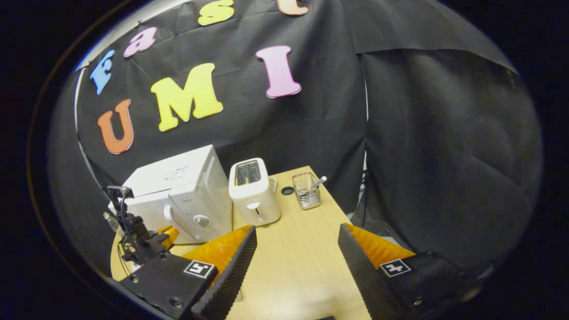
The surface at [259, 266] and the surface at [315, 72]: which is further from the camera?
The surface at [315, 72].

Which is nearer in depth, the surface at [225, 52] or the surface at [199, 251]?
The surface at [199, 251].

Let me know the depth of the surface at [413, 73]. Answer in m.
~0.426m.

the depth at the surface at [183, 59] in m?
~0.555m.

What's the length of the vector from the surface at [259, 266] to the surface at [315, 72] in m?
~0.936m.

Measure the straight-line distance from the surface at [183, 59] to the surface at [243, 169]. Answer in m.
~0.708m.

Give me the depth of the surface at [243, 169]. Answer in m.
~0.574m.

